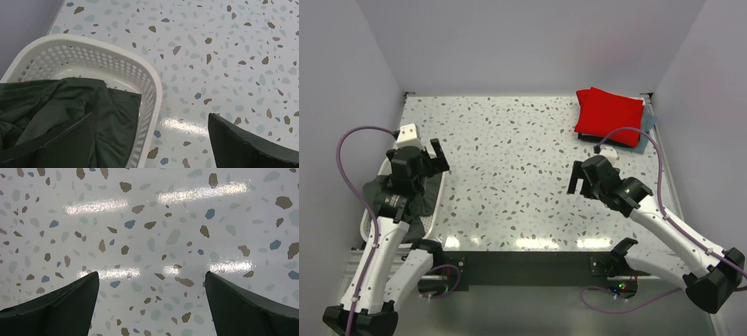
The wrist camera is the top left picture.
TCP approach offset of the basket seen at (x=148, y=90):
5.8 inches
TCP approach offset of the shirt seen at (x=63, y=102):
5.1 inches
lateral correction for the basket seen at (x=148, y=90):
0.6 inches to the left
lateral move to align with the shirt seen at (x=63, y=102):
6.5 inches to the left
